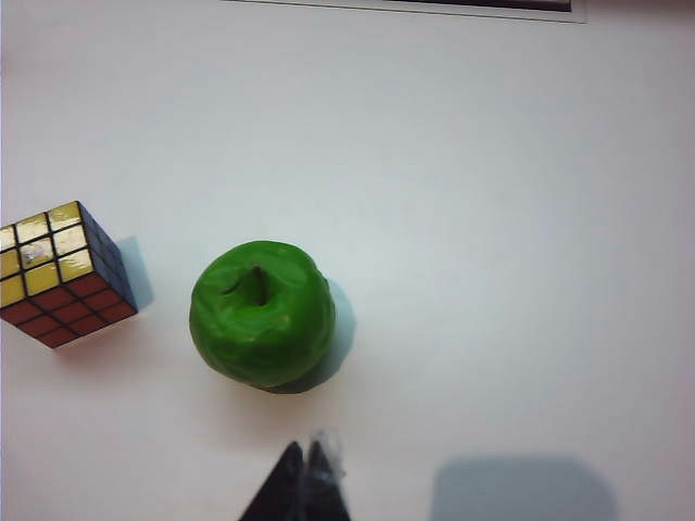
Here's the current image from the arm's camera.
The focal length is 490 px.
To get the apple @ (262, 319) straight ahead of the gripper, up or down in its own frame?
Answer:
Down
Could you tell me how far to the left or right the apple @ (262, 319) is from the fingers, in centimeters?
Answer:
Left 4.0 centimeters
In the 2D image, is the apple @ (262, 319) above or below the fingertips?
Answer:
Above
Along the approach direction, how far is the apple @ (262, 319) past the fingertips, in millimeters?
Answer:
133 millimeters
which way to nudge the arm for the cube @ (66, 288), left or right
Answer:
Left
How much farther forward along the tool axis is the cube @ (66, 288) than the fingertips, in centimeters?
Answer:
16.4 centimeters
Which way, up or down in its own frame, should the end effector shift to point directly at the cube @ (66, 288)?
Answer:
Down
